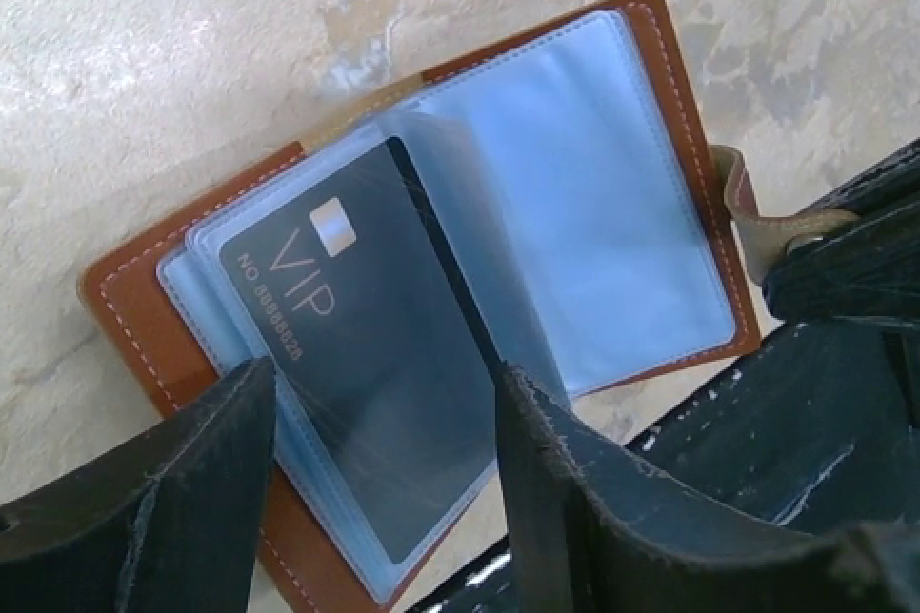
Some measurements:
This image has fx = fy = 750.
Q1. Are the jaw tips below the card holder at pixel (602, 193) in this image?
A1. Yes.

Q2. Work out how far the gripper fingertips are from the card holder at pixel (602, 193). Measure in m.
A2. That's about 0.072 metres.

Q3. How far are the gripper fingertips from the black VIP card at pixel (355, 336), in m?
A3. 0.017 metres from the fingertips.

